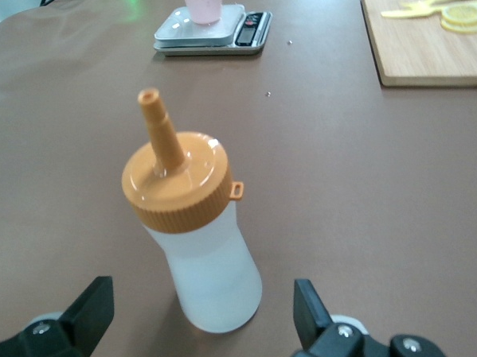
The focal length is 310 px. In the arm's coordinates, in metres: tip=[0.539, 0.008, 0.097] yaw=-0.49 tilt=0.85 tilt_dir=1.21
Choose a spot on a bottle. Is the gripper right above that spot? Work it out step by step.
Bottle: pixel (179, 187)
Spot straight below the gripper: (232, 335)
Gap right in the image ≈ -0.001 m
Gap up in the image ≈ 0.022 m
Image right, in the arm's axes = (cos(yaw), sin(yaw)) = (cos(-0.49), sin(-0.49)) = (0.882, -0.471)
Image up, in the arm's axes = (-sin(yaw), cos(yaw)) = (0.471, 0.882)
Move = gap right × image right + gap up × image up = -0.001 × (0.882, -0.471) + 0.022 × (0.471, 0.882) = (0.009, 0.020) m
Target = tip + move = (0.539, 0.008) + (0.009, 0.020) = (0.548, 0.028) m
Distance to move = √(0.009² + 0.020²) = 0.022 m
Lined up (within 0.02 m)? 0.022 ≥ 0.02, so no
